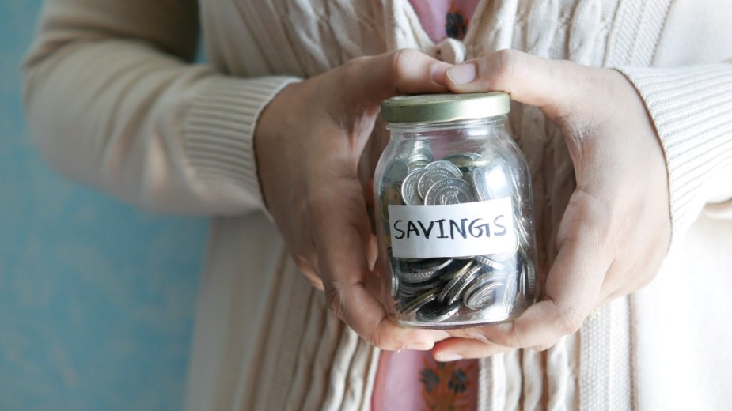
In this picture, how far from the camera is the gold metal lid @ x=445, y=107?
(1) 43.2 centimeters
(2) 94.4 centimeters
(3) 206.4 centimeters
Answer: (1) 43.2 centimeters
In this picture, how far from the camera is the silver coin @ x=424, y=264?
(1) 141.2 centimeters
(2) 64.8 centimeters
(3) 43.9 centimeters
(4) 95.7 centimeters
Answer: (3) 43.9 centimeters
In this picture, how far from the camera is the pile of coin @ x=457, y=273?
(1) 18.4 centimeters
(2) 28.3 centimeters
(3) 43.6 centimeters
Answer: (3) 43.6 centimeters
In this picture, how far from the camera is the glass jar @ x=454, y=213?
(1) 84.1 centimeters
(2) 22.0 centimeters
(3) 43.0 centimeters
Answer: (3) 43.0 centimeters
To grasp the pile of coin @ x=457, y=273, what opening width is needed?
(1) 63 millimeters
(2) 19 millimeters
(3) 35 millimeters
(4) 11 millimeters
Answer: (1) 63 millimeters
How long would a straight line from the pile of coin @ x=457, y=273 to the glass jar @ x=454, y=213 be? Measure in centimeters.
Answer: 2.7 centimeters.
